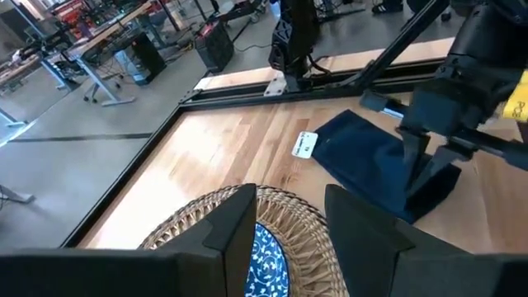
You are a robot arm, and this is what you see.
(1) Which way should I jog the tool to line it up with the wicker at (290,218), left or right?
Solution: right
(2) Teleop check: in the wrist view, should I jog up or down to line up with the wicker at (290,218), and how far?
Solution: down by 0.175 m
(3) Could you estimate how far the white tag at (305,144) is from the fingertips of the gripper?
Solution: 0.399 m
(4) How far forward is the wicker at (290,218), measured from the fingertips along where the gripper points?
Solution: 0.244 m
